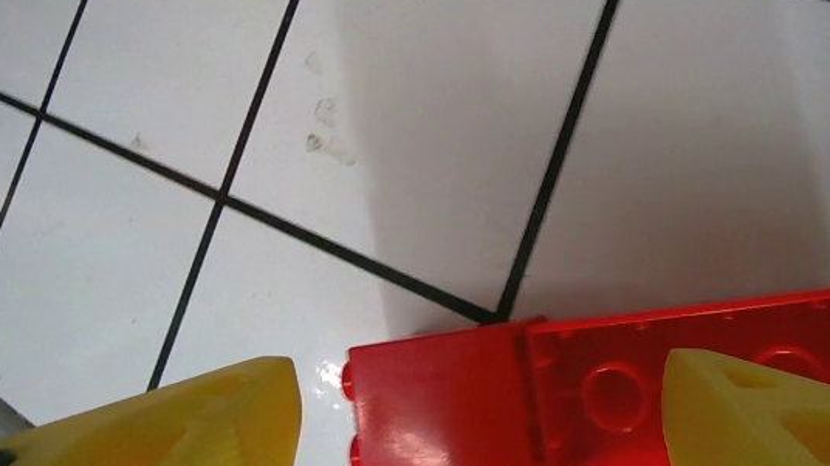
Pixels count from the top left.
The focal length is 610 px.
Looking at this wrist camera image, in which direction, left or right, would the long red brick at 620,395 have to be shifted to sit in line with the gripper? Answer: left
Determine whether a 4 cm forward translation of the gripper moves the fingertips beyond the point level with the long red brick at 620,395. Answer: yes
Which vertical image direction gets the gripper lined up with the long red brick at 620,395? Answer: down
